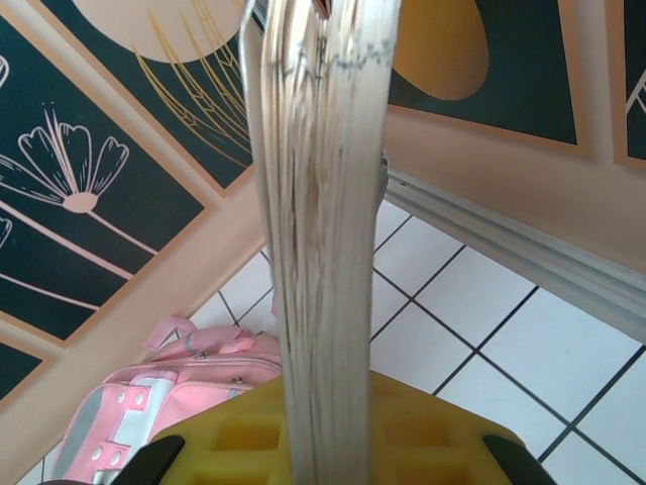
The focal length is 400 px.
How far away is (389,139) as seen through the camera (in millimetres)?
631

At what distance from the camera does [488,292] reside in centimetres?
43.2

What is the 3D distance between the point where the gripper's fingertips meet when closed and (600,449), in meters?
0.325

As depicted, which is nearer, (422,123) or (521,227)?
(521,227)

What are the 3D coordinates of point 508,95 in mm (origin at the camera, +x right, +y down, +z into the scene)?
(175, -142, 372)

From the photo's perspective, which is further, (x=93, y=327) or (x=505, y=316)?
(x=93, y=327)

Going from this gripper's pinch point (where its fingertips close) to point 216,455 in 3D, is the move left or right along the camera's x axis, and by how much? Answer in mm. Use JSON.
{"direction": "left", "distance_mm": 18}

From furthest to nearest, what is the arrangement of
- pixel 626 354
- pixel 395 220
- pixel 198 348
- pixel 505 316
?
1. pixel 395 220
2. pixel 198 348
3. pixel 505 316
4. pixel 626 354

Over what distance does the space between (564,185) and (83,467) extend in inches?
22.83

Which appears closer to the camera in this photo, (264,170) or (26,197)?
(264,170)

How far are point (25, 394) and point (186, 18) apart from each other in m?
0.626

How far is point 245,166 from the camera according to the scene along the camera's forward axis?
2.163ft

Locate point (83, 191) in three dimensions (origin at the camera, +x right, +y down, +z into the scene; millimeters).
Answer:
(-338, -78, 558)

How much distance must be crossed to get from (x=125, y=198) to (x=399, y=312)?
42.7cm

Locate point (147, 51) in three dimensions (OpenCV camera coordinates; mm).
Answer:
(-233, -261, 527)

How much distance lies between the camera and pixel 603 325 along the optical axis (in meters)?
0.355

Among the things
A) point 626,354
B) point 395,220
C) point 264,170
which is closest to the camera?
point 264,170

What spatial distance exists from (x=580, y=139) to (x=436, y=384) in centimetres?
26.2

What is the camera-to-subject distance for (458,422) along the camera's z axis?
0.065 m

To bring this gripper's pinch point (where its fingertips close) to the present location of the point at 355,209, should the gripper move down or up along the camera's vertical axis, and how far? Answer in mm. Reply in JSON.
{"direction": "up", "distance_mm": 39}

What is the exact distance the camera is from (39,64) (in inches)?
18.82

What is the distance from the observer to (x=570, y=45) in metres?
0.287

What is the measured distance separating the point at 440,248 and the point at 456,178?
0.341ft

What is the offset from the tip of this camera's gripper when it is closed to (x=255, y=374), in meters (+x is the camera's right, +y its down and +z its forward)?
(-0.064, 0.084, 0.276)

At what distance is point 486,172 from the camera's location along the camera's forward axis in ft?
1.571

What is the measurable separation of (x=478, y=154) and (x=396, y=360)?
258 millimetres

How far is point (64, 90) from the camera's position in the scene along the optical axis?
1.641 ft
